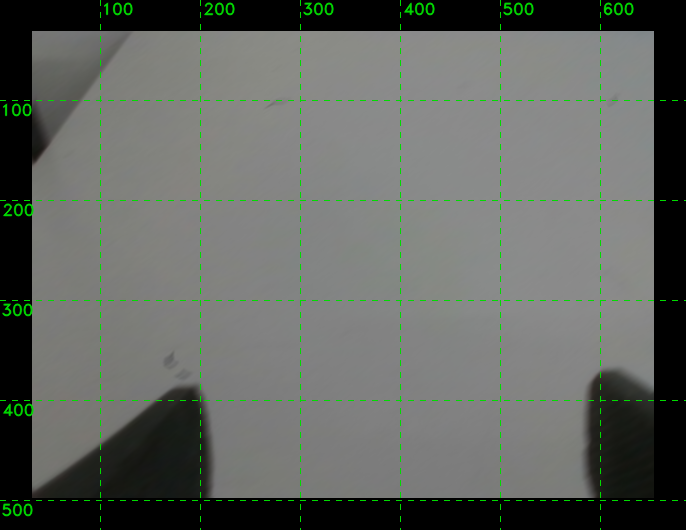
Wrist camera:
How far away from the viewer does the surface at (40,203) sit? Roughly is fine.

From the viewpoint of this photo, the surface at (40,203) is 377 millimetres away.

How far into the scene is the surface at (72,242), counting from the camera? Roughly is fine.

From the lens, the surface at (72,242) is about 348 millimetres away.

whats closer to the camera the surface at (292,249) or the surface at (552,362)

Between the surface at (292,249) and the surface at (552,362), the lens is nearest to the surface at (552,362).

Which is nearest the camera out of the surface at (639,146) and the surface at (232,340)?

Between the surface at (232,340) and the surface at (639,146), the nearer to the camera turns out to be the surface at (232,340).

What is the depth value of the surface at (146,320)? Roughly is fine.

The scene depth at the surface at (146,320) is 301 millimetres.

